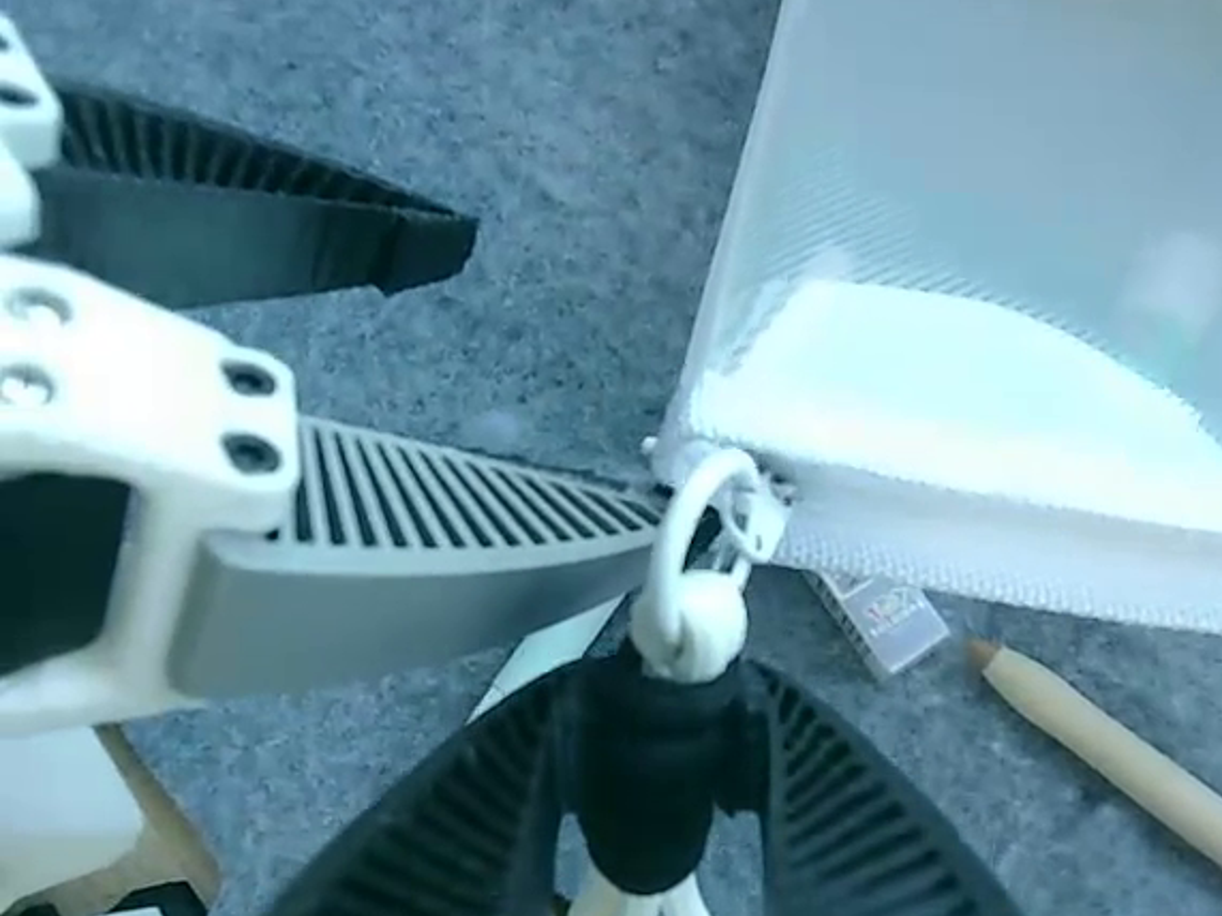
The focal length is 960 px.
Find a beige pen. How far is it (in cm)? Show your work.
Location: (1205, 820)
Opposite edges: (1160, 821), (1194, 777)
Apparent size = √((1194 − 1160)² + (821 − 777)²) = 56 px
Physical size ≈ 1.1 cm
Distance = focal length × physical size ÷ apparent size = 960 × 1.1 ÷ 56 = 18.9 cm
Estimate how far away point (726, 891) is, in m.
0.196
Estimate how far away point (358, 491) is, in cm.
9.9
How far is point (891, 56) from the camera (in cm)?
25.2
